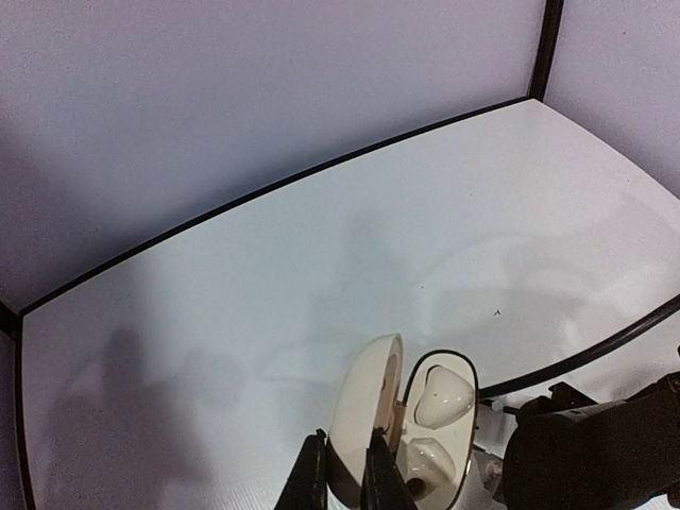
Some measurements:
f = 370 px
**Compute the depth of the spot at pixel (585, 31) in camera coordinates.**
The spot at pixel (585, 31) sits 53 cm from the camera.

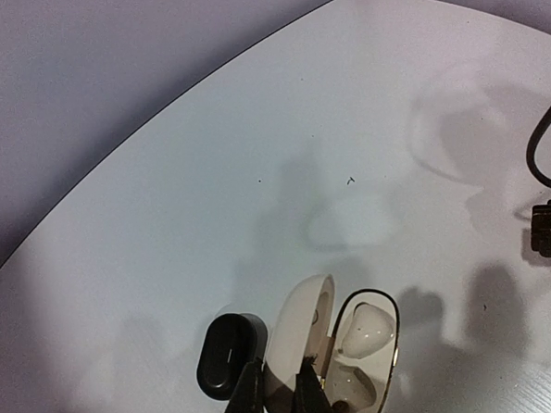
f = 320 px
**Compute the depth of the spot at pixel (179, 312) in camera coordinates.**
The spot at pixel (179, 312) sits 26 cm from the camera.

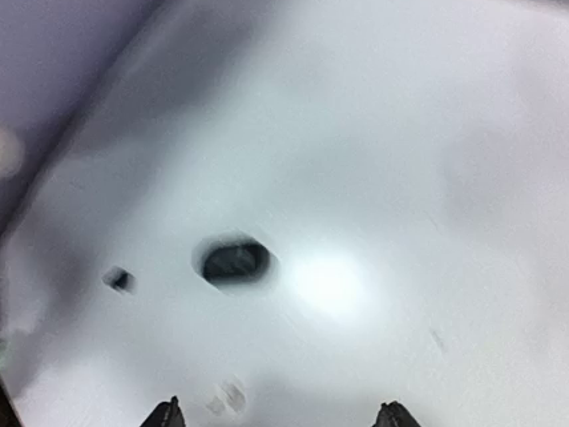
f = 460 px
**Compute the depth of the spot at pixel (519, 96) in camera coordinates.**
The spot at pixel (519, 96) sits 35 cm from the camera.

